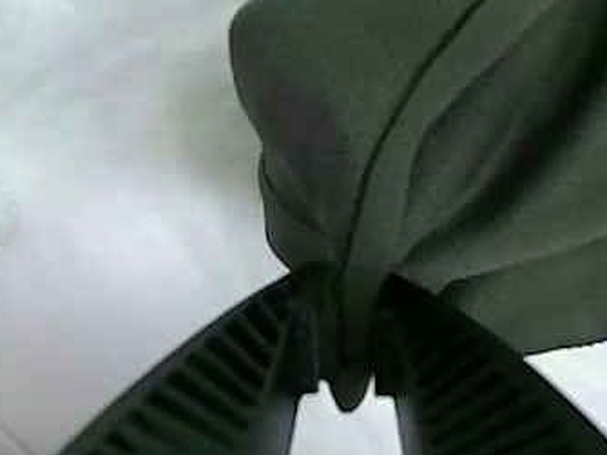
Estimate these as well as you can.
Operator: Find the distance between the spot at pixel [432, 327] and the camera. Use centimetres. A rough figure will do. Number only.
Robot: 12
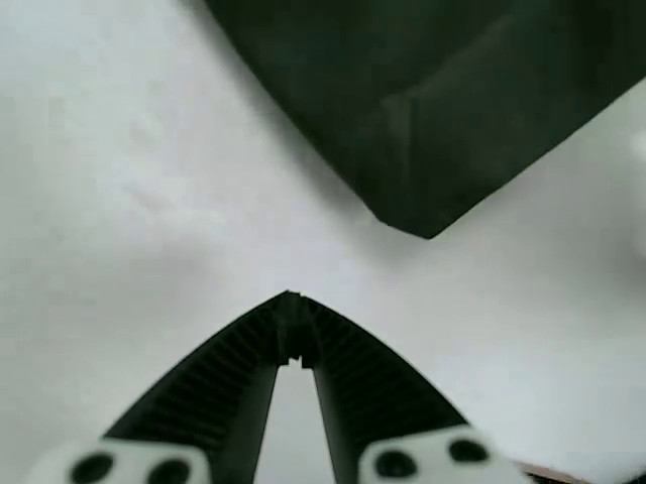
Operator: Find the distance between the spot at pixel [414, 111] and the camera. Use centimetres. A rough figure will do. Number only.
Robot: 16
